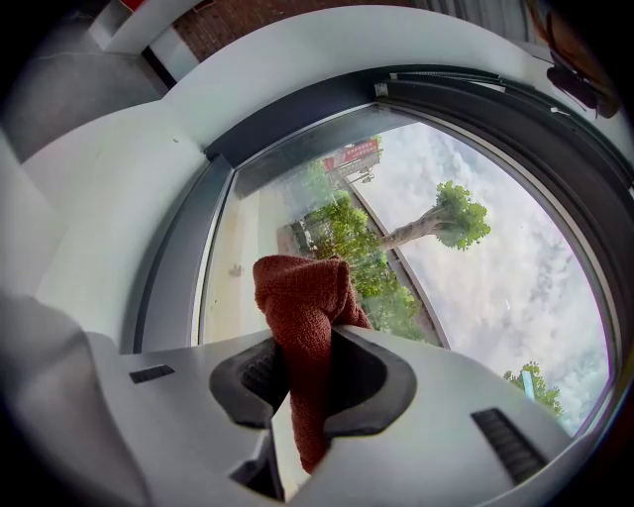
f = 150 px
### Between the point at 214,249 and the point at 431,366, how far is it? Use millimeters.
As the crow flies, the point at 431,366 to the point at 214,249 is 336mm.

### Range to the point at 281,331? Use millimeters.
From the lens, the point at 281,331 is about 77mm away.

### How much distance separates the camera from the point at 237,142? Use millimeters.
In camera coordinates, the point at 237,142 has a depth of 400mm.

### Estimate depth: the point at 358,321. Use millimeters.
The photo places the point at 358,321 at a depth of 99mm.

### How far from the camera would you say the point at 431,366 is? Use millimeters.
The distance between the lens and the point at 431,366 is 41mm.

### How far away does the point at 196,189 sit from the point where this was shot? Use millimeters.
Along the camera's viewing axis, the point at 196,189 is 273mm out.

### The point at 180,259 or the point at 214,249, which one's closer?
Depth-wise, of the point at 214,249 and the point at 180,259, the nearer is the point at 180,259.

